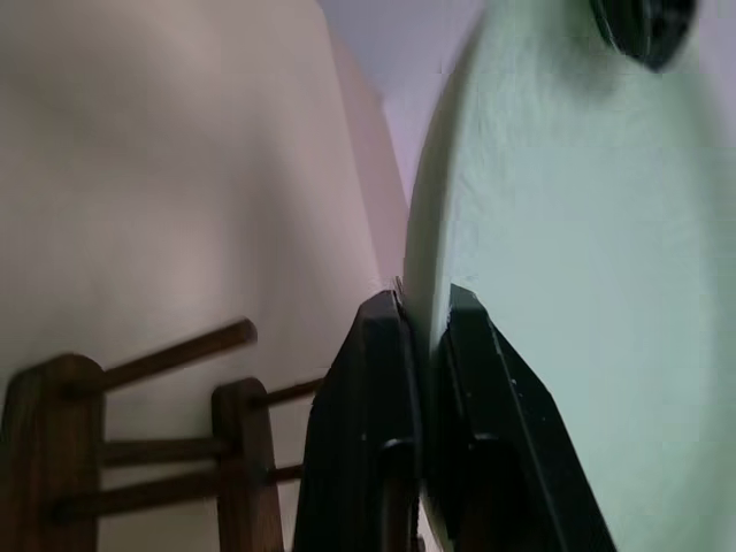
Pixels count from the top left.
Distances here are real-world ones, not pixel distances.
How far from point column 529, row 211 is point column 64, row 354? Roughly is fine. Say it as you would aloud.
Seventeen centimetres.
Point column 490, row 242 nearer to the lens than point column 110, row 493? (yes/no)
Yes.
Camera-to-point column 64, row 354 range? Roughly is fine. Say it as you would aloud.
Seventeen centimetres.
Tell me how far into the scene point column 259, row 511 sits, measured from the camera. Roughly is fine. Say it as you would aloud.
Twenty-two centimetres.
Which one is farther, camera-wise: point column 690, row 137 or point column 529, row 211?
Point column 690, row 137.
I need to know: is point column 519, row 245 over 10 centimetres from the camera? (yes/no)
Yes.
